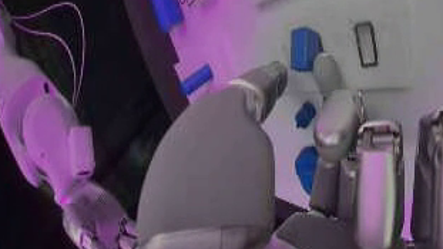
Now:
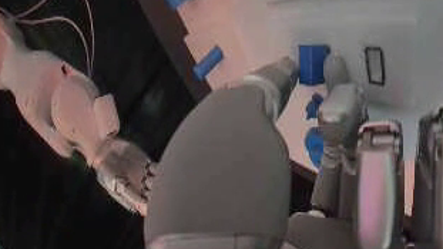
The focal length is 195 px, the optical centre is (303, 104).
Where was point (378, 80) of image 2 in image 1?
[370, 61]
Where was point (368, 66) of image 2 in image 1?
[359, 46]
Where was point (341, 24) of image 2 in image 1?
[329, 8]
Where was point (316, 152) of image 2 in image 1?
[308, 172]
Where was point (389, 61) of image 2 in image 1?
[379, 36]
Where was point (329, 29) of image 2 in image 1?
[318, 16]
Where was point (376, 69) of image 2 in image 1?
[368, 48]
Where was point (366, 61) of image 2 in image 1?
[357, 41]
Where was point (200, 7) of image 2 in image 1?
[192, 23]
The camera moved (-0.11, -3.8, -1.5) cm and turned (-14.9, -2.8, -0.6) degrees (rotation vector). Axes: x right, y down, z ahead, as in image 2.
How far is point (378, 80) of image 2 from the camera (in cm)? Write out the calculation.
Match in image 1: (370, 61)
Lens distortion: too large to triangulate
Depth ≈ 12.1 cm
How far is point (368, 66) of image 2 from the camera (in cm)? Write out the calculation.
Match in image 1: (359, 46)
Lens distortion: too large to triangulate
Depth ≈ 12.0 cm
